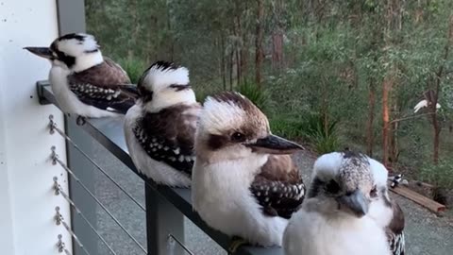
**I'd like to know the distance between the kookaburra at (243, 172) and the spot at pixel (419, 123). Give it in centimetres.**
48

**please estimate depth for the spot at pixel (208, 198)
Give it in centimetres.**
177

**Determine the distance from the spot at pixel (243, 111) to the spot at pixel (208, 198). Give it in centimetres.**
16

